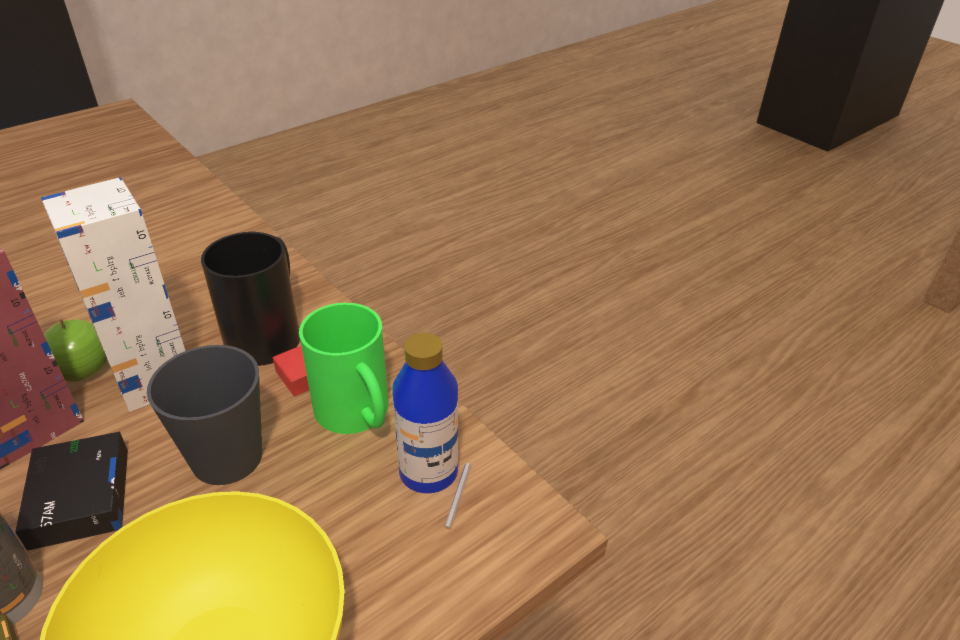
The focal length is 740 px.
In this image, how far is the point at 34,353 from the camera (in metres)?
0.645

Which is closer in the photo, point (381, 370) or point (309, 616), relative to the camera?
point (309, 616)

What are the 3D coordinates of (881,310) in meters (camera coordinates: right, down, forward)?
(1.183, -0.028, 2.188)

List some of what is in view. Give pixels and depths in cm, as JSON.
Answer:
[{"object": "box", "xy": [73, 491], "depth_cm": 61.8}]

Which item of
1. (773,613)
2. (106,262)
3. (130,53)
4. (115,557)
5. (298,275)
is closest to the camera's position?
(115,557)

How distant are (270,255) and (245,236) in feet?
0.103

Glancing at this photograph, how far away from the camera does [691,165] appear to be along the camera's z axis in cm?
286.9

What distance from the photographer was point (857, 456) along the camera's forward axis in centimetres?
175.4

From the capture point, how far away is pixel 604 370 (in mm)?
1968

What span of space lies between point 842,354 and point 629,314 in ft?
1.912

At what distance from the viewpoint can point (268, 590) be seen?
57.2 centimetres

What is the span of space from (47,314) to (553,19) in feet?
11.034

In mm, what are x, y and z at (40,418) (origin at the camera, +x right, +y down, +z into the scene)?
(-401, 90, 677)

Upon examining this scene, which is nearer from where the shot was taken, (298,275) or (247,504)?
(247,504)

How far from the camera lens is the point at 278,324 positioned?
760 millimetres

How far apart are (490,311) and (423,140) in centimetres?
112.6

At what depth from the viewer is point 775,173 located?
2.831 m

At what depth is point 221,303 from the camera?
0.732 m
